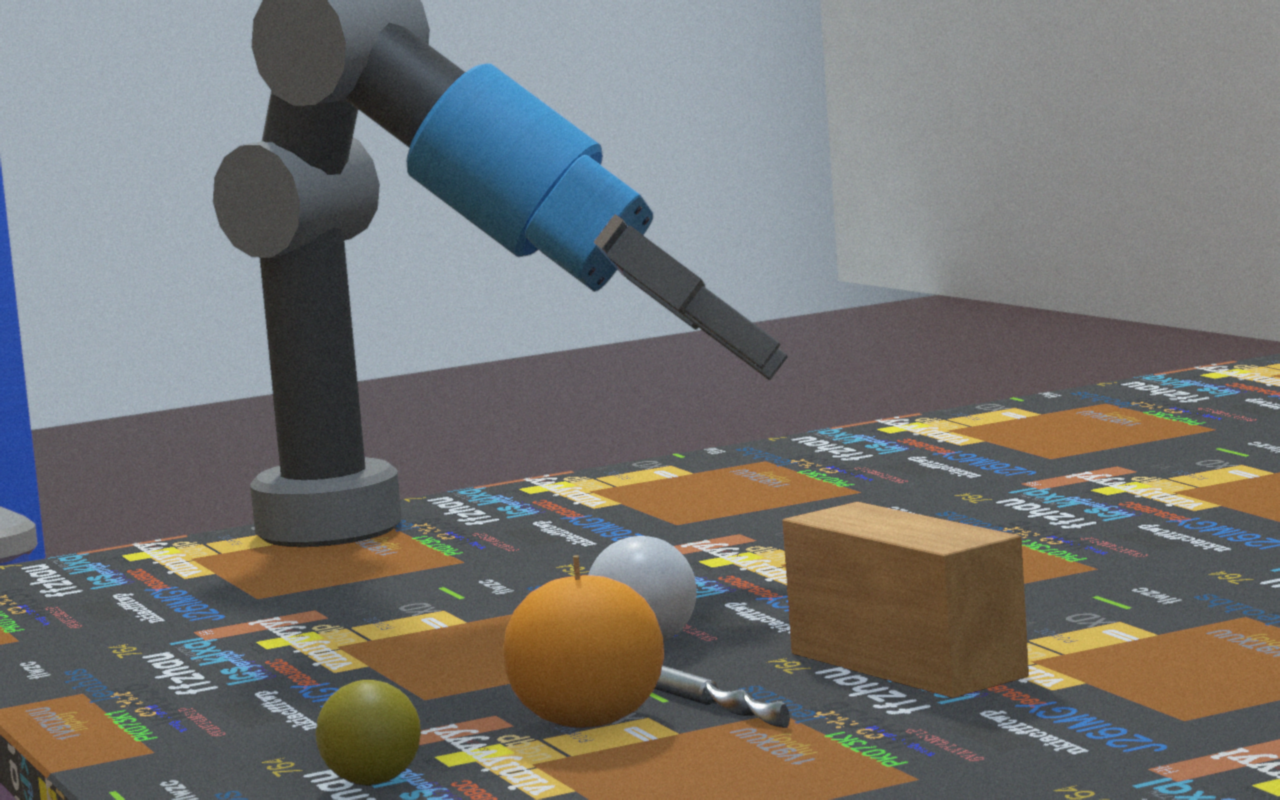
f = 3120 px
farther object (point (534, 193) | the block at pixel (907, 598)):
point (534, 193)
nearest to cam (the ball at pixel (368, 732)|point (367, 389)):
ball at pixel (368, 732)
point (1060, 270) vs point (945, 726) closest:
point (945, 726)
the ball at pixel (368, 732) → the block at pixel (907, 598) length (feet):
0.8
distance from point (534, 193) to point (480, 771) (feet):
1.2
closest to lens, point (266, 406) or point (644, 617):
point (644, 617)
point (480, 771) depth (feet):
4.2
